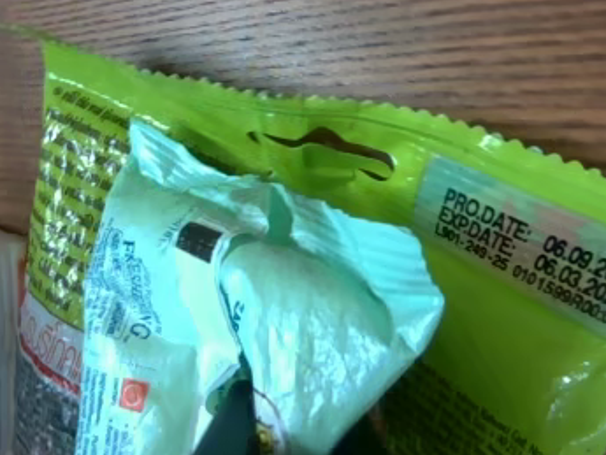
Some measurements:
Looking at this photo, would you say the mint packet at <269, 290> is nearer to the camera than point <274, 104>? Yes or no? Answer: Yes
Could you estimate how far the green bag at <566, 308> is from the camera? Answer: 9.1 cm
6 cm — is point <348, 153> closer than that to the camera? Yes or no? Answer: No
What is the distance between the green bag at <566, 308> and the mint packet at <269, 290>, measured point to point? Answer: 4.8 cm
